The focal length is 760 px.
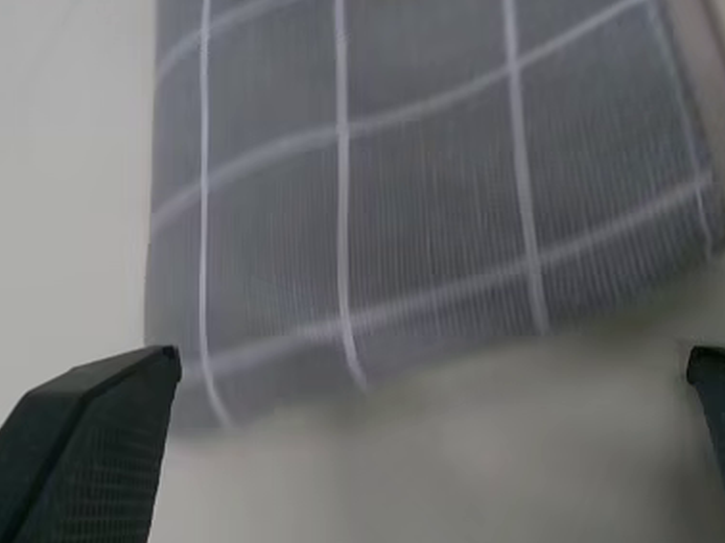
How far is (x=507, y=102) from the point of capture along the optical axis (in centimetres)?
11.9

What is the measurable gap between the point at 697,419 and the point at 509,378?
27 millimetres

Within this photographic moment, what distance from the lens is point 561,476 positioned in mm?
105

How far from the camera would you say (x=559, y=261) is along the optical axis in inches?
4.09

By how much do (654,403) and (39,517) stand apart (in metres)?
0.077

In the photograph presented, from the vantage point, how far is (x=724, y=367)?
0.091 meters

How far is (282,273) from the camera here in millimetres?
136

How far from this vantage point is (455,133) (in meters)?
0.123

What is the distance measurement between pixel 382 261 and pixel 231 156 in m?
0.052

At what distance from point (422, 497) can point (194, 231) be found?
2.98 inches

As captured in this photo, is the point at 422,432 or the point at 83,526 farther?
the point at 422,432

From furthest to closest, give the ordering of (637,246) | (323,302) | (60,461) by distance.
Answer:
1. (323,302)
2. (637,246)
3. (60,461)

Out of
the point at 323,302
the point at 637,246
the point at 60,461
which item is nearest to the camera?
the point at 60,461

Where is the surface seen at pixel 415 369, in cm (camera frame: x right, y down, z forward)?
(0.8, 1.6, 11.9)

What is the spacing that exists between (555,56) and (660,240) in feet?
0.119

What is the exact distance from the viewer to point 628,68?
10.9cm

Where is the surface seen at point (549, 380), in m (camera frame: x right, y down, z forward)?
(0.027, 0.016, 0.109)

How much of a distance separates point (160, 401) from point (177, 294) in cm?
6.1

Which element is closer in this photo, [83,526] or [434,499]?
[83,526]

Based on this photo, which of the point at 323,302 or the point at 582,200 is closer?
the point at 582,200

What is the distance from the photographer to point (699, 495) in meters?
0.095

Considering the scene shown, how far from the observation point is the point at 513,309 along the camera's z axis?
0.108 meters

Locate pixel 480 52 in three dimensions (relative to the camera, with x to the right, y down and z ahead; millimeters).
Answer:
(19, -36, 127)
